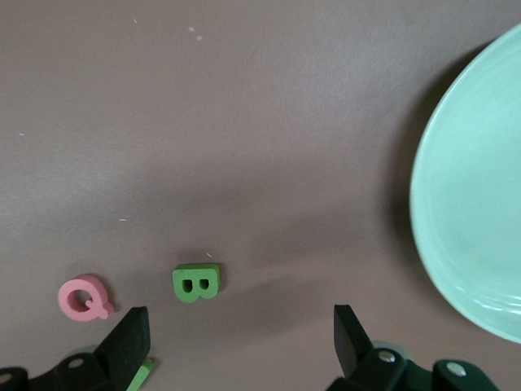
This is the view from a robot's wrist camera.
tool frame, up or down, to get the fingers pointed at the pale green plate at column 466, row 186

Move the gripper up.

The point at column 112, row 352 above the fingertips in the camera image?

No.

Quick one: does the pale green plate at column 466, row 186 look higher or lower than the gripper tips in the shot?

In the shot, the pale green plate at column 466, row 186 appears higher than the gripper tips.

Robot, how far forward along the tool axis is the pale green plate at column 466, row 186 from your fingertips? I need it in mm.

Still 42 mm.

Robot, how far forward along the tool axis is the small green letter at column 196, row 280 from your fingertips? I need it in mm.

Still 53 mm.

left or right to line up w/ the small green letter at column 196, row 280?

Left, judging by the image.

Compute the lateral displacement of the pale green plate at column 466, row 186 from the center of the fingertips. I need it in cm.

Should be 14.1 cm to the right.

